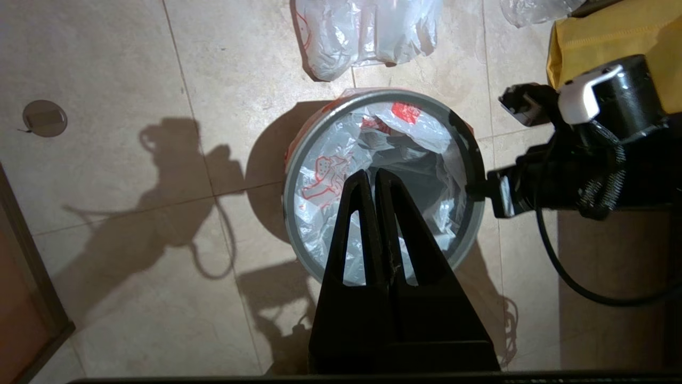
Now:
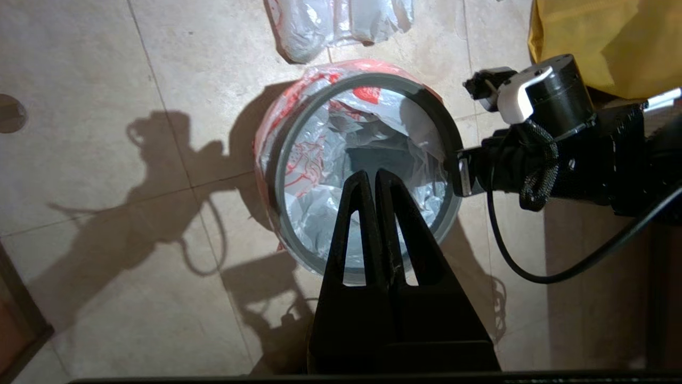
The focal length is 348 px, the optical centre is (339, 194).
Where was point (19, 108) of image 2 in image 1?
[62, 114]
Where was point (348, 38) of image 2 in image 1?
[372, 58]
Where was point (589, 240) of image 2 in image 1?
[603, 265]
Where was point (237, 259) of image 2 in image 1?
[253, 266]
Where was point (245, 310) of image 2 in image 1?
[258, 316]
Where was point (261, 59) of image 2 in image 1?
[288, 76]
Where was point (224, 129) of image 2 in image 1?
[249, 141]
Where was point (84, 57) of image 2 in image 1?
[123, 69]
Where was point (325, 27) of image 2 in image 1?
[351, 48]
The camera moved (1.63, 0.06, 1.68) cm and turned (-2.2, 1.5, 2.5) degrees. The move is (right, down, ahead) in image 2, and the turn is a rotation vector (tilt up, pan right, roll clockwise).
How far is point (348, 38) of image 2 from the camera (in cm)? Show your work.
Match in image 1: (372, 58)
Lens distortion: small
Without the rotation = (372, 58) rotated by (2.2, -1.5, -2.5) degrees = (357, 42)
Disparity in x = 357 - 348 = 9 px, too small to triangulate
Estimated depth ≈ 62.9 cm
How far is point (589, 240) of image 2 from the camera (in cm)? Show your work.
Match in image 1: (603, 265)
Lens distortion: small
Without the rotation = (603, 265) rotated by (2.2, -1.5, -2.5) degrees = (590, 239)
Disparity in x = 590 - 589 = 1 px, too small to triangulate
Estimated depth ≈ 95.5 cm
